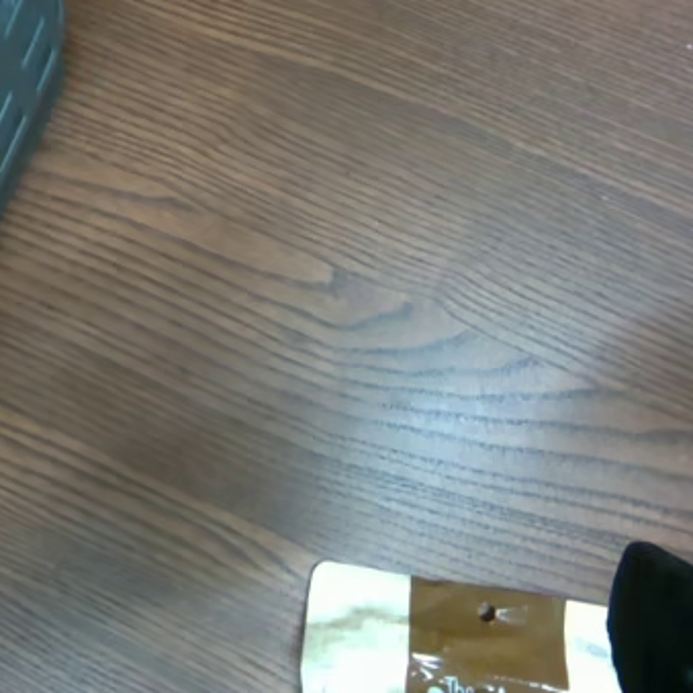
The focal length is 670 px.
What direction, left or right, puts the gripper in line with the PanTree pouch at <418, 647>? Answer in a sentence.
The PanTree pouch at <418, 647> lies to the gripper's right.
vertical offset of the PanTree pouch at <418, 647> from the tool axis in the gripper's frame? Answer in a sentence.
The TCP, moving up or down in the tool frame to center on the PanTree pouch at <418, 647>, needs to go 166mm down.
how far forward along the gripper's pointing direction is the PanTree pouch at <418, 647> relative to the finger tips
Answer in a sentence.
The fingertips would draw level with the PanTree pouch at <418, 647> after a forward move of 125mm.
